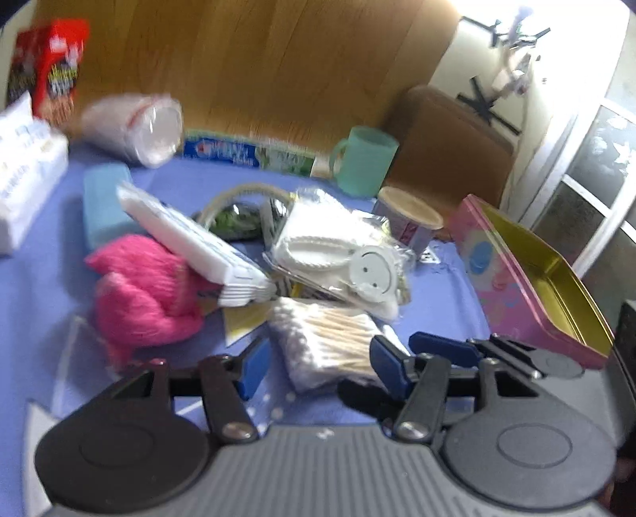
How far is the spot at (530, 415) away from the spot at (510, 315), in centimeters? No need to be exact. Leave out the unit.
26
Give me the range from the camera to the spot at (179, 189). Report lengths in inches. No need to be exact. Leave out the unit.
12
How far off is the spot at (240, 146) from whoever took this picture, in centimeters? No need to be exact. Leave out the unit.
39
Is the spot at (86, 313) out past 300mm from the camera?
no
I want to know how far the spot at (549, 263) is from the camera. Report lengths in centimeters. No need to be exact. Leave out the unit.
48
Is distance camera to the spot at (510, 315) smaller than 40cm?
yes
